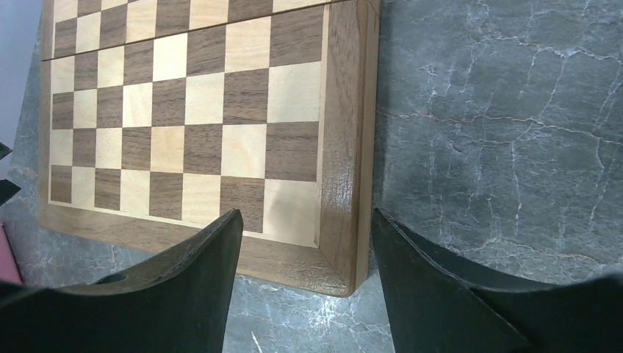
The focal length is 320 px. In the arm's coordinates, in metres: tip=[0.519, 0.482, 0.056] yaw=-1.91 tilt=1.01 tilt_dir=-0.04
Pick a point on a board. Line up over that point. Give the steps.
Board: at (209, 120)
Spot straight below the gripper: (313, 213)
Error right in the image ≈ -0.065 m
Error up in the image ≈ 0.053 m
Image right, in the arm's axes = (cos(yaw), sin(yaw)) = (cos(-1.91), sin(-1.91)) = (-0.333, -0.943)
Image up, in the arm's axes = (-sin(yaw), cos(yaw)) = (0.943, -0.333)
Move = error right × image right + error up × image up = -0.065 × (-0.333, -0.943) + 0.053 × (0.943, -0.333) = (0.072, 0.044) m
Target = tip + move = (0.519, 0.482) + (0.072, 0.044) = (0.591, 0.526) m
Distance to move = √(0.072² + 0.044²) = 0.084 m
Already lined up (within 0.02 m)? 0.084 ≥ 0.02, so no
